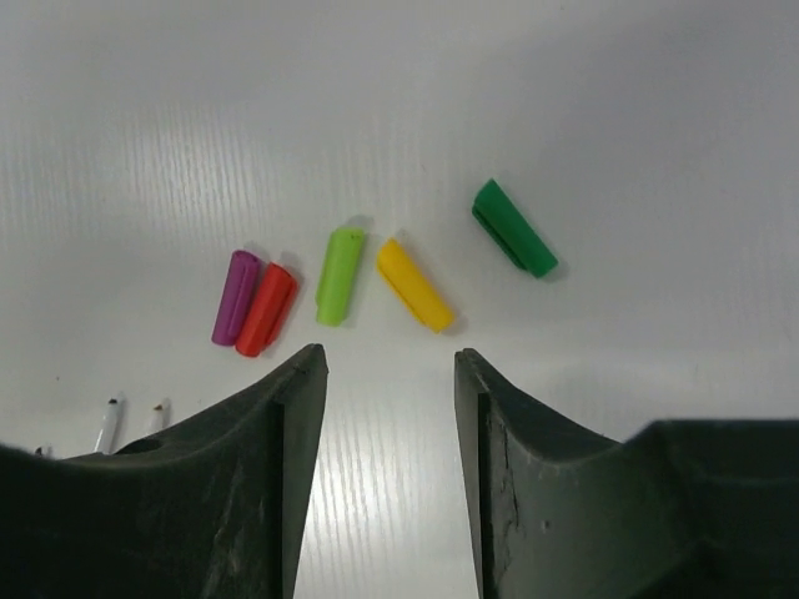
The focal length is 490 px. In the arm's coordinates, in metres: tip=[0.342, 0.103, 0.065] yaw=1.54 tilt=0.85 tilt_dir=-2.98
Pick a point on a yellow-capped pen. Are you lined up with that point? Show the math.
Yellow-capped pen: pixel (397, 268)
Where the gripper would land if lowered vertically: (428, 331)
Error right in the image ≈ -0.012 m
Error up in the image ≈ 0.026 m
Image right, in the arm's axes = (cos(yaw), sin(yaw)) = (cos(1.54), sin(1.54)) = (0.031, 1.000)
Image up, in the arm's axes = (-sin(yaw), cos(yaw)) = (-1.000, 0.031)
Move = error right * image right + error up * image up = -0.012 * (0.031, 1.000) + 0.026 * (-1.000, 0.031) = (-0.026, -0.011) m
New position = tip + move = (0.342, 0.103) + (-0.026, -0.011) = (0.316, 0.092) m
Length of the move = sqrt((-0.026)^2 + (-0.011)^2) = 0.028 m
Lined up (within 0.02 m)? 0.028 >= 0.02, so no
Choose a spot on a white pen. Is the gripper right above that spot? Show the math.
White pen: pixel (109, 433)
Where the gripper would land if lowered vertically: (428, 331)
Error right in the image ≈ -0.155 m
Error up in the image ≈ -0.055 m
Image right, in the arm's axes = (cos(yaw), sin(yaw)) = (cos(1.54), sin(1.54)) = (0.031, 1.000)
Image up, in the arm's axes = (-sin(yaw), cos(yaw)) = (-1.000, 0.031)
Move = error right * image right + error up * image up = -0.155 * (0.031, 1.000) + (-0.055) * (-1.000, 0.031) = (0.050, -0.157) m
New position = tip + move = (0.342, 0.103) + (0.050, -0.157) = (0.392, -0.054) m
Length of the move = sqrt(0.050^2 + (-0.157)^2) = 0.165 m
Lined up (within 0.02 m)? 0.165 >= 0.02, so no
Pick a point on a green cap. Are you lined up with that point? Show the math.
Green cap: pixel (495, 211)
Where the gripper would land if lowered vertically: (428, 331)
Error right in the image ≈ 0.027 m
Error up in the image ≈ 0.048 m
Image right, in the arm's axes = (cos(yaw), sin(yaw)) = (cos(1.54), sin(1.54)) = (0.031, 1.000)
Image up, in the arm's axes = (-sin(yaw), cos(yaw)) = (-1.000, 0.031)
Move = error right * image right + error up * image up = 0.027 * (0.031, 1.000) + 0.048 * (-1.000, 0.031) = (-0.047, 0.028) m
New position = tip + move = (0.342, 0.103) + (-0.047, 0.028) = (0.295, 0.131) m
Length of the move = sqrt((-0.047)^2 + 0.028^2) = 0.055 m
Lined up (within 0.02 m)? 0.055 >= 0.02, so no
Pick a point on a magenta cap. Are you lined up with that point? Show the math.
Magenta cap: pixel (245, 267)
Where the gripper would land if lowered vertically: (428, 331)
Error right in the image ≈ -0.078 m
Error up in the image ≈ 0.026 m
Image right, in the arm's axes = (cos(yaw), sin(yaw)) = (cos(1.54), sin(1.54)) = (0.031, 1.000)
Image up, in the arm's axes = (-sin(yaw), cos(yaw)) = (-1.000, 0.031)
Move = error right * image right + error up * image up = -0.078 * (0.031, 1.000) + 0.026 * (-1.000, 0.031) = (-0.028, -0.077) m
New position = tip + move = (0.342, 0.103) + (-0.028, -0.077) = (0.314, 0.026) m
Length of the move = sqrt((-0.028)^2 + (-0.077)^2) = 0.082 m
Lined up (within 0.02 m)? 0.082 >= 0.02, so no
